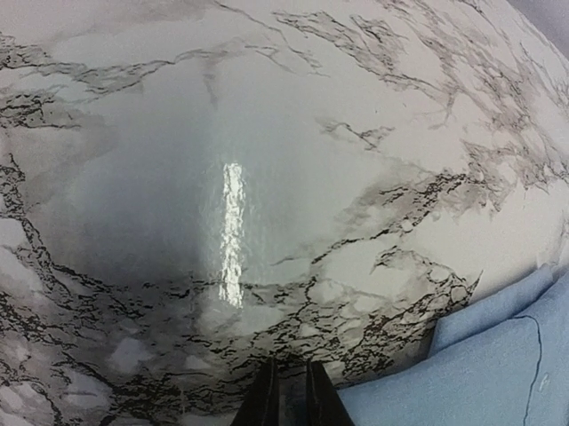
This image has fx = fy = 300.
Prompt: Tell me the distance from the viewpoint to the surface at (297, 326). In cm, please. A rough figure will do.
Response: I'd say 10 cm.

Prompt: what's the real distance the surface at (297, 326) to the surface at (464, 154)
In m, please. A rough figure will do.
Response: Roughly 0.12 m in a straight line.

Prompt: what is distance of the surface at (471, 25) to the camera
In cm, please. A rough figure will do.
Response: 17 cm.

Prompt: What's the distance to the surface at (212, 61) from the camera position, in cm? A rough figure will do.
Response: Roughly 10 cm from the viewpoint.

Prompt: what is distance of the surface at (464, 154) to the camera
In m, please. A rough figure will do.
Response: Its depth is about 0.14 m.

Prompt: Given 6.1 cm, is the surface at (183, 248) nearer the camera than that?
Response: no

